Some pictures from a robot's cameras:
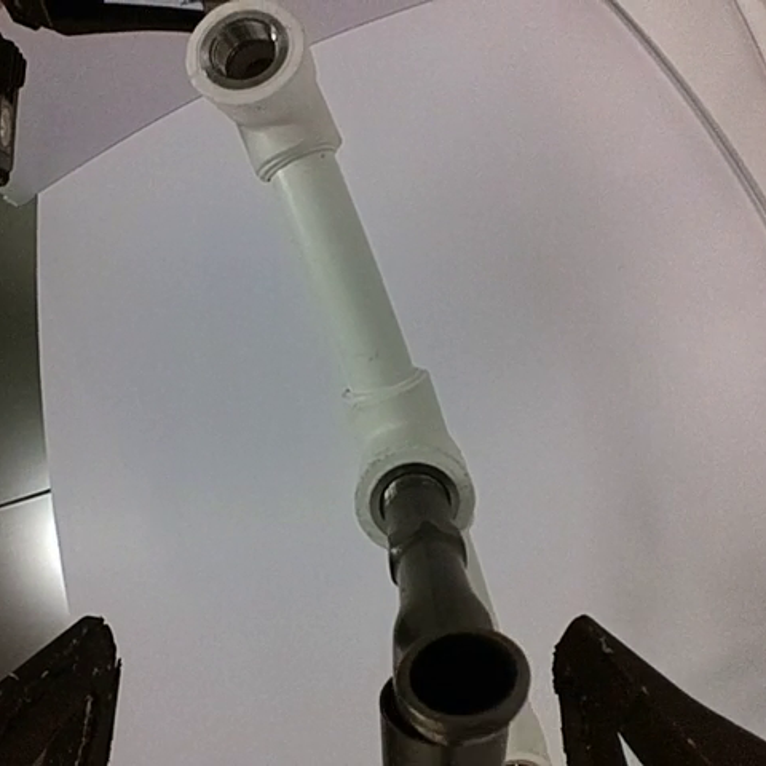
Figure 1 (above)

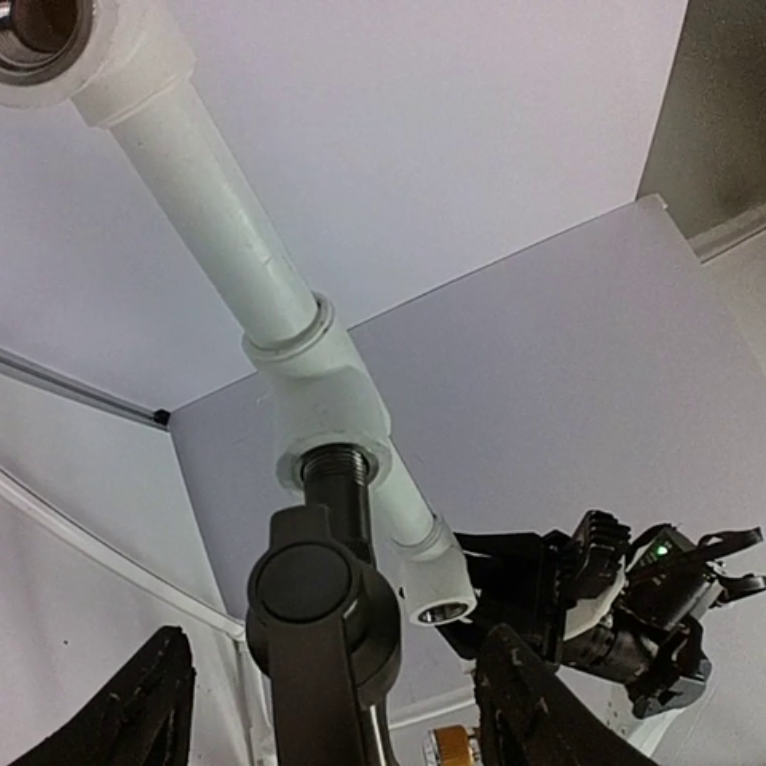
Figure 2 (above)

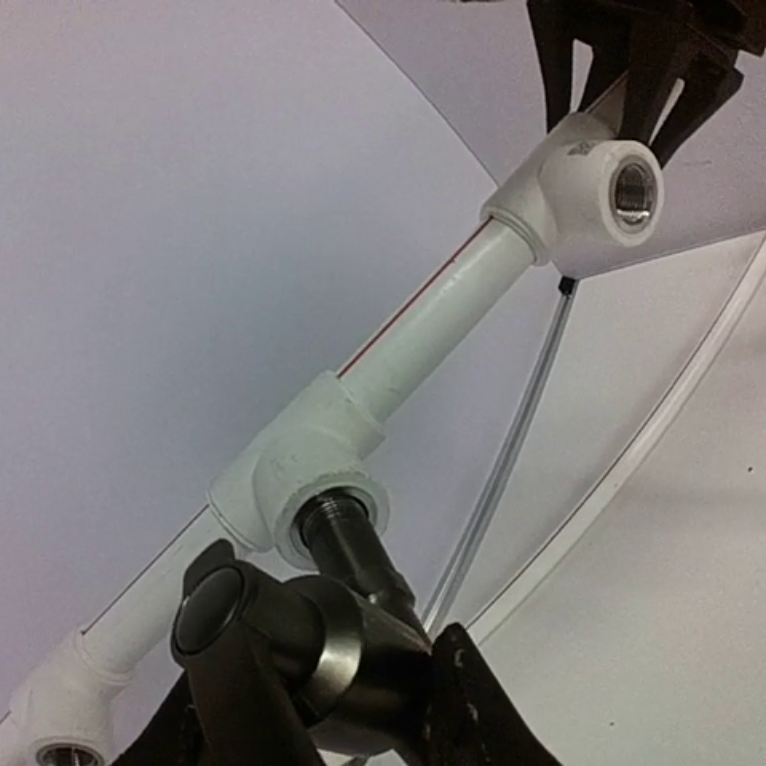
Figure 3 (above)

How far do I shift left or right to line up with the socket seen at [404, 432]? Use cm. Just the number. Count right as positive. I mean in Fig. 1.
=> 2.0
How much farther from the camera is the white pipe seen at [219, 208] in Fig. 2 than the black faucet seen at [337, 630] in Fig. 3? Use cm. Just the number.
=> 6.0
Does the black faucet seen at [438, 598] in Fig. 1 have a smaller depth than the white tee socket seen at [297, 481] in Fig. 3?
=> yes
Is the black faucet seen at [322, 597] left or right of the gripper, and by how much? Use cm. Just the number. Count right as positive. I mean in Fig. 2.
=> -0.3
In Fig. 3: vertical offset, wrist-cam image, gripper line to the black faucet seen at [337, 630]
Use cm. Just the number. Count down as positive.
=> -1.6
